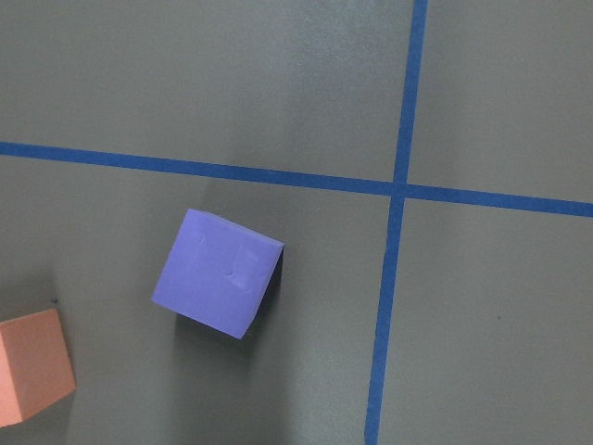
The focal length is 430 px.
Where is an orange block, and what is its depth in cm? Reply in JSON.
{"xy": [33, 365], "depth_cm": 28.6}
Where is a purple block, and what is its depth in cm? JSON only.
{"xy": [218, 272], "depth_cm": 25.9}
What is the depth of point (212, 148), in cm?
32.0
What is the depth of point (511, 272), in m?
0.31
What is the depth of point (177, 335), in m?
0.32
